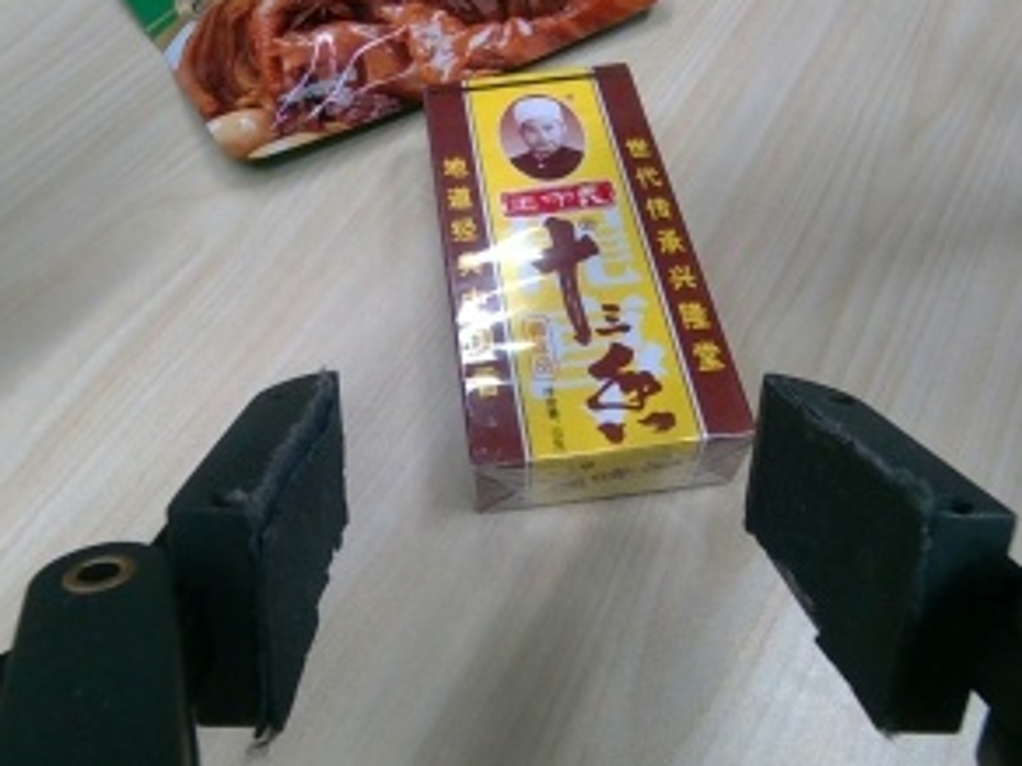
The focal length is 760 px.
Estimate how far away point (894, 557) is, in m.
0.074
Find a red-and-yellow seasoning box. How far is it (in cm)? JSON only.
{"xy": [603, 396], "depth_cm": 15.8}
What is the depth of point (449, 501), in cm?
17.2
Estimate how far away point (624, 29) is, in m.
0.260
